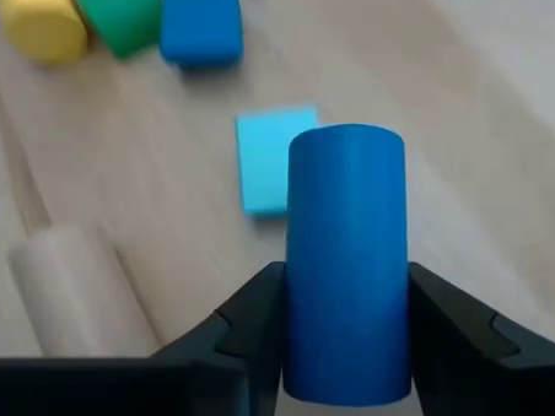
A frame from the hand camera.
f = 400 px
9 centimetres — is the wooden table at (x=524, y=169) closer than that to the camera? nope
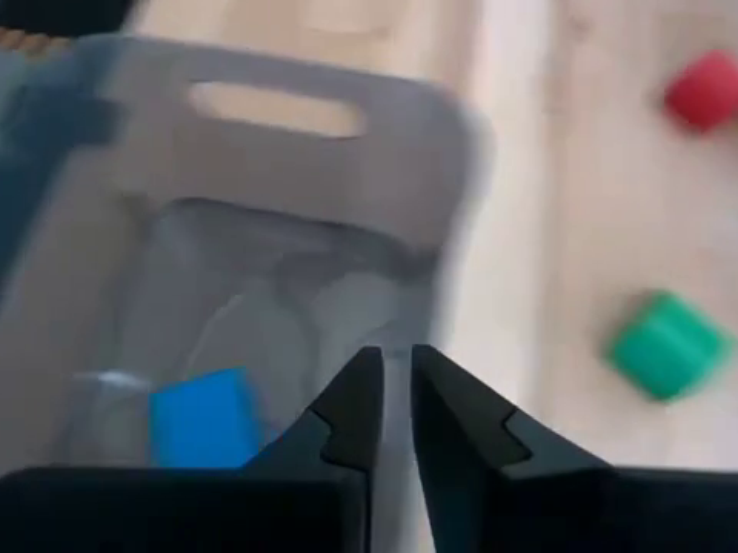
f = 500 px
34 centimetres — is the blue block at (x=205, y=415) closer than that to the camera? yep
